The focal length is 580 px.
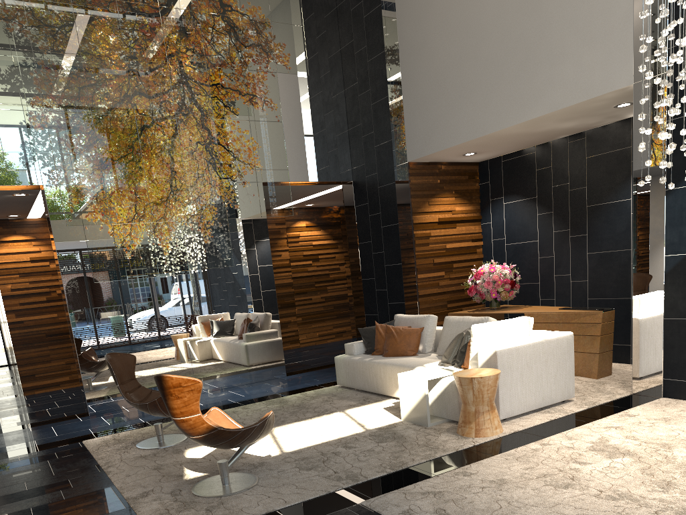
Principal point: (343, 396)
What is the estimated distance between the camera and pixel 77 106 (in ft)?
19.8

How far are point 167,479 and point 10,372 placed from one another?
419 inches

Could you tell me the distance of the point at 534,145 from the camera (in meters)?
7.51

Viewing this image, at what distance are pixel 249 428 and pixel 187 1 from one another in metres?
5.38

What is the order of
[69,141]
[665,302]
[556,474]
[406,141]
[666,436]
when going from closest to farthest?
1. [556,474]
2. [666,436]
3. [665,302]
4. [69,141]
5. [406,141]

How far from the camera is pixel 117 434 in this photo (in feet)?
20.2

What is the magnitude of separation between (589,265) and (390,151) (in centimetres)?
311

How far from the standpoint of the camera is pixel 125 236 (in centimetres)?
645

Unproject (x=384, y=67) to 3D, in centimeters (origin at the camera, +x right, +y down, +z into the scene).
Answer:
(56, -444, 780)

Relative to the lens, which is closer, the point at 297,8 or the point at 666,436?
the point at 666,436

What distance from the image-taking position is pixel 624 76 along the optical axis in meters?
5.13

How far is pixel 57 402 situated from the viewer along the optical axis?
8568mm

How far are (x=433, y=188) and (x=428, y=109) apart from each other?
1.06 m

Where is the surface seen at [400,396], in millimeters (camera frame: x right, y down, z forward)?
(547, 2, 5512)

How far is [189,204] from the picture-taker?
6.77m

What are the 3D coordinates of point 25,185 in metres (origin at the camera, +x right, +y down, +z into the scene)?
(-3.67, -2.44, 6.69)

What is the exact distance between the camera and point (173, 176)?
664 centimetres

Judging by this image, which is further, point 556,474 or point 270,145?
point 270,145

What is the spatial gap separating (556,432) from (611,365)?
2288 mm

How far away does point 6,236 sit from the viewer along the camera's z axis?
912 centimetres

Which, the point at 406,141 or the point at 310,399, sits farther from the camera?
the point at 406,141

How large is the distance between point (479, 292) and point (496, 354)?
9.93 feet

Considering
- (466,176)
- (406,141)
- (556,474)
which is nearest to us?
(556,474)
